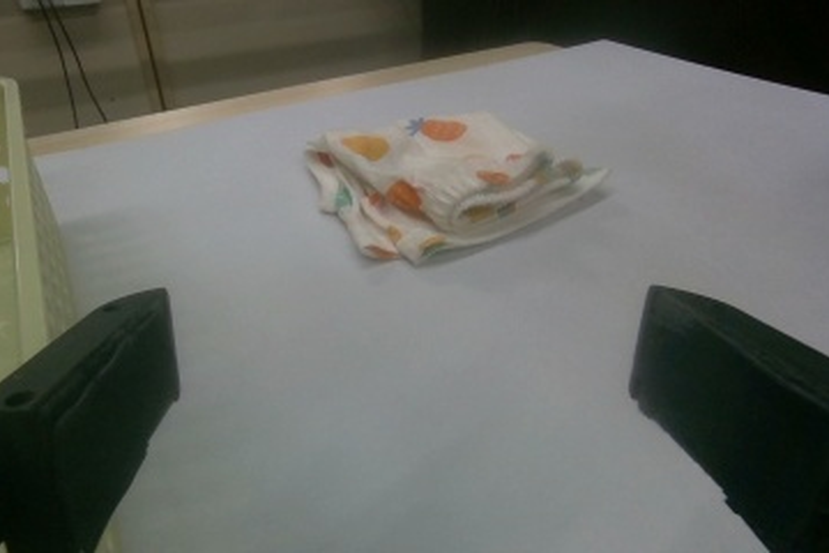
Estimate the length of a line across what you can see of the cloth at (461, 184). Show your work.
Real size ~ 15.7 cm
Edges: (320, 206), (582, 166)
Size in the image = sqrt((582 - 320)**2 + (206 - 166)**2) = 265 px
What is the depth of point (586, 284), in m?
0.248
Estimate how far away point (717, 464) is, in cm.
7.5
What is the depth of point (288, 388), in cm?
19.8
